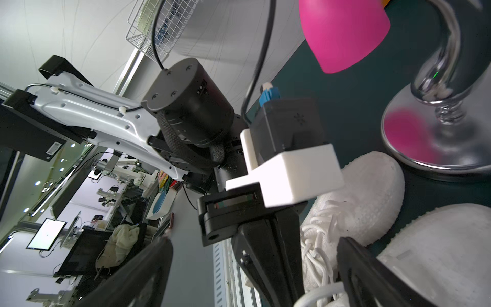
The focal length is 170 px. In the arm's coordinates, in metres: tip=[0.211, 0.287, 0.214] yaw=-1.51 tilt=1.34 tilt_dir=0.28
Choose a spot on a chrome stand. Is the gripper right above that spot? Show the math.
Chrome stand: at (435, 148)
Going straight down, the gripper lands at: (298, 268)
Error right in the picture ≈ 0.134 m
Error up in the picture ≈ 0.118 m
Picture right, in the arm's axes = (cos(yaw), sin(yaw)) = (cos(-1.51), sin(-1.51)) = (0.061, -0.998)
Picture up, in the arm's axes = (-sin(yaw), cos(yaw)) = (0.998, 0.061)
Move = error right * picture right + error up * picture up = 0.134 * (0.061, -0.998) + 0.118 * (0.998, 0.061) = (0.126, -0.127) m
Target = tip + move = (0.211, 0.287) + (0.126, -0.127) = (0.337, 0.160) m
Length of the move = sqrt(0.126^2 + (-0.127)^2) = 0.179 m
Lined up (within 0.02 m)? 0.179 >= 0.02, so no
